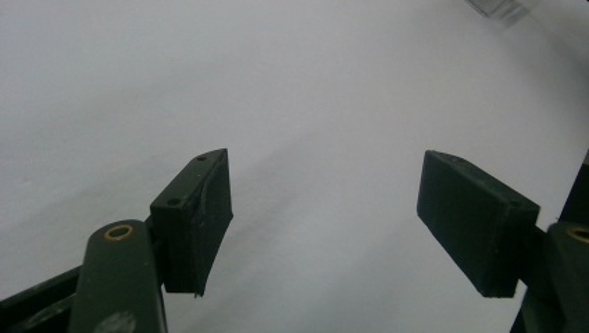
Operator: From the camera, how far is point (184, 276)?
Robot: 0.074 metres
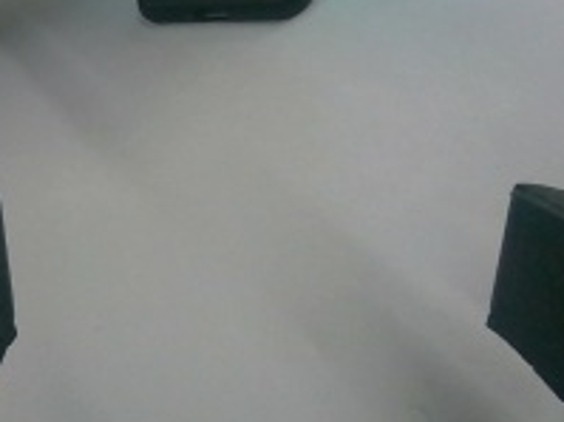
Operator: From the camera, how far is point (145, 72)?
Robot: 0.237 metres
